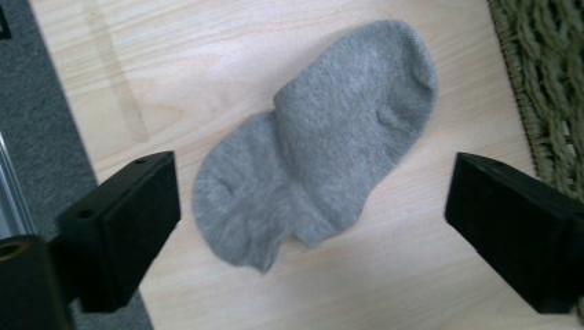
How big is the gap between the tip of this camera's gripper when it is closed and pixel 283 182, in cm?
5.4

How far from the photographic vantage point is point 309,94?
14.5cm

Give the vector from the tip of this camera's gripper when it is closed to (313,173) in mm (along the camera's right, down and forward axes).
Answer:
(1, 3, 44)

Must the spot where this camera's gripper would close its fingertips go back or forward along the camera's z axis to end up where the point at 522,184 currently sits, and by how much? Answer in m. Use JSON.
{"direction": "back", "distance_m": 0.038}

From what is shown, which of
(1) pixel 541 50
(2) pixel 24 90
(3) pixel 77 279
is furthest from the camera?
(2) pixel 24 90

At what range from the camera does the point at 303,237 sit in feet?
0.55

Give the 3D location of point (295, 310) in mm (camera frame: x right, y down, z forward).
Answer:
(2, 84, 173)

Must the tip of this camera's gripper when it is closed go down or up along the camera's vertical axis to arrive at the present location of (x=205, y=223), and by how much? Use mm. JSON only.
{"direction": "down", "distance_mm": 31}

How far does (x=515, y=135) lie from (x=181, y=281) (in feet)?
0.68

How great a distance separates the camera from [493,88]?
0.533 ft

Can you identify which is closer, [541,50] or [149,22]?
[541,50]

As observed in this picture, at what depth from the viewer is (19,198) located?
0.80 m

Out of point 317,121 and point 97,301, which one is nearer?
point 97,301

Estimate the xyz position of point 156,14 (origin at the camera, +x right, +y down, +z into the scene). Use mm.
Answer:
(-74, -82, 161)

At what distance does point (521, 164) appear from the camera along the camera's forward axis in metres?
0.17

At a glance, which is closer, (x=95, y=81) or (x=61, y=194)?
(x=95, y=81)

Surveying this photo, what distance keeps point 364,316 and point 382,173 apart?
8.4 centimetres

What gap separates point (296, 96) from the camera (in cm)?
14.3

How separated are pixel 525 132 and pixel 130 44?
223mm

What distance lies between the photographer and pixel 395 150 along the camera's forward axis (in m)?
0.16

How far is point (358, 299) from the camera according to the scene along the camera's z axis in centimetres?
17.2

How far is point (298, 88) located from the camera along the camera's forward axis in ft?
0.47

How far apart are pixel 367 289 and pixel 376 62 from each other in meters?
0.13

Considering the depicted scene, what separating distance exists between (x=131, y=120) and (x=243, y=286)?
0.11 meters

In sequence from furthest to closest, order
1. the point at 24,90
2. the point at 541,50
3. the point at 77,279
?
the point at 24,90 → the point at 541,50 → the point at 77,279

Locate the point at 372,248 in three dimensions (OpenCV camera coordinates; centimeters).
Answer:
(4.6, 4.7, 17.0)

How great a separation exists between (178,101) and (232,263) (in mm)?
96
